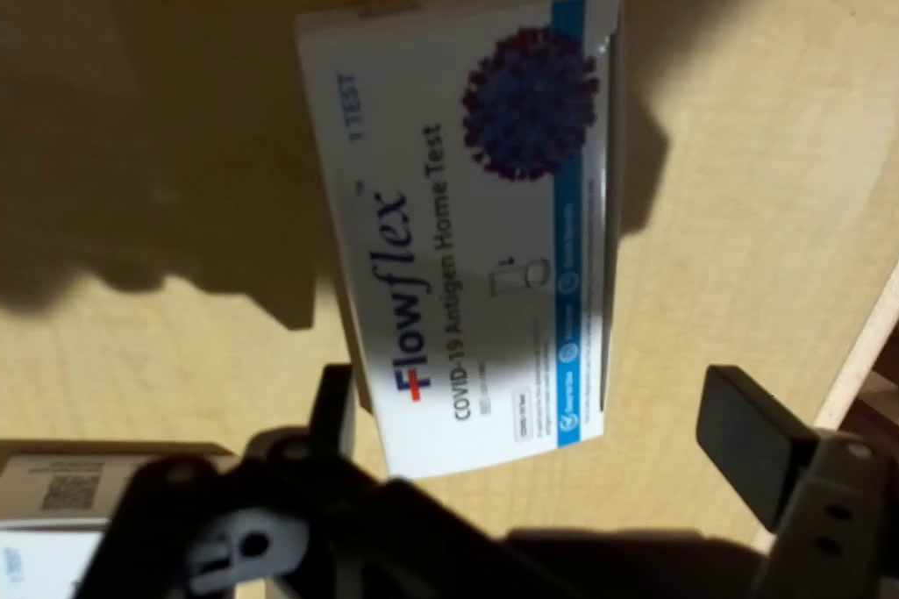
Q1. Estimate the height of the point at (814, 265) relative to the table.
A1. It's 0.0 in up.

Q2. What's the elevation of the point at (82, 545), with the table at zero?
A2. Its height is 1.2 in.

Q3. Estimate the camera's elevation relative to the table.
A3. The camera is at 6.4 in.

